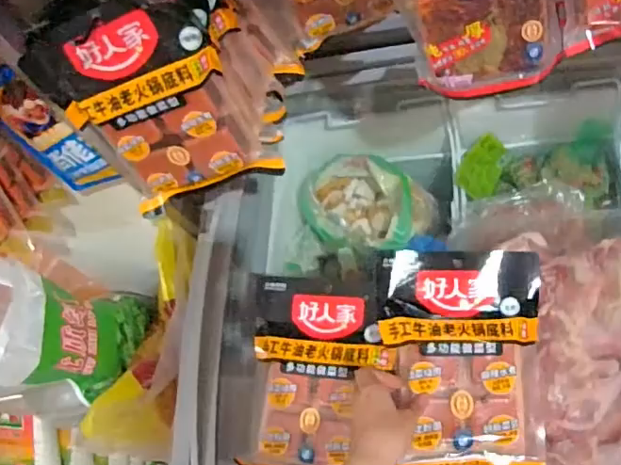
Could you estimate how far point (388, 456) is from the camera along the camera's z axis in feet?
1.591

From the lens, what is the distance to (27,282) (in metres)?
0.899

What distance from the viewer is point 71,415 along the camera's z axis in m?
1.066

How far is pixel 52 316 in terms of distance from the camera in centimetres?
91.0

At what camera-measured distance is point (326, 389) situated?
64.9 cm

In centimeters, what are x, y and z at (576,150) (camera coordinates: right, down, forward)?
(44.2, -13.7, 89.2)

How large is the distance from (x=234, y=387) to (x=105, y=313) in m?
0.382

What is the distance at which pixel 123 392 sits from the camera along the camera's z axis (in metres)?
0.755

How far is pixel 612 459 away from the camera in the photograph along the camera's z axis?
65.1 cm

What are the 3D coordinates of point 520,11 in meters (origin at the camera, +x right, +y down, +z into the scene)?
(0.197, -0.215, 0.503)

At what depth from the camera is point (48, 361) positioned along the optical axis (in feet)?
2.898

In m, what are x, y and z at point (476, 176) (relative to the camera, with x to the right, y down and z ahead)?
(0.277, -0.094, 0.944)

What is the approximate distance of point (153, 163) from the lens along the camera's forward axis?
2.099ft
